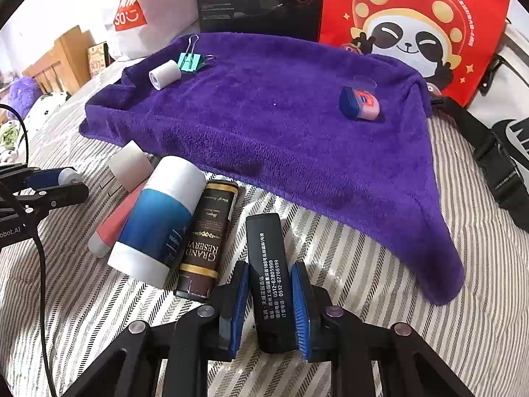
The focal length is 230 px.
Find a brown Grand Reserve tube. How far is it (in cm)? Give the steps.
Location: (207, 240)
Opposite edges: (188, 235), (224, 244)
Span in the image = sqrt((224 - 188)^2 + (244 - 235)^2) = 37 px
True span: about 2.2 cm
Depth = focal length * true span / span in the image = 230 * 2.2 / 37 = 13.7 cm
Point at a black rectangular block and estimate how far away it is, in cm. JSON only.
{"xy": [269, 280], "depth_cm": 11.2}
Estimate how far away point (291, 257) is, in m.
0.13
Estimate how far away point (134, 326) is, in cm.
6.1
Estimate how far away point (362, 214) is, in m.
0.12
